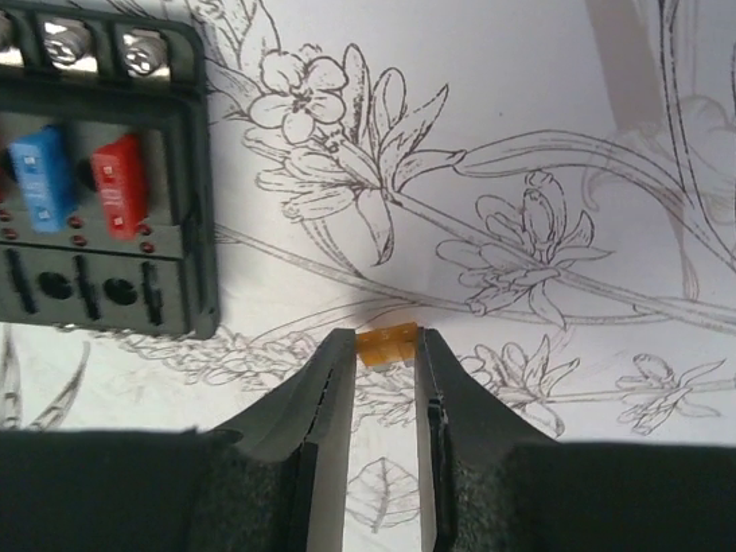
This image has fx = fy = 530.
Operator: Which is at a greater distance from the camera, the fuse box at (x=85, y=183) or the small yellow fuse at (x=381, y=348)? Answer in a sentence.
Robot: Of the fuse box at (x=85, y=183) and the small yellow fuse at (x=381, y=348), the more remote from the camera is the small yellow fuse.
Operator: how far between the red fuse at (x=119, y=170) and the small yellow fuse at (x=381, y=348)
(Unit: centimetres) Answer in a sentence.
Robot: Between the red fuse at (x=119, y=170) and the small yellow fuse at (x=381, y=348), the distance is 8.4 centimetres.
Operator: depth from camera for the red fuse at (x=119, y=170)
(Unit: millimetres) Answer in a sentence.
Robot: The red fuse at (x=119, y=170) appears at a camera distance of 98 millimetres.
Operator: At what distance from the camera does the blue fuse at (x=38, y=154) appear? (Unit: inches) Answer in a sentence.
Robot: The estimated depth of the blue fuse at (x=38, y=154) from the camera is 3.8 inches.
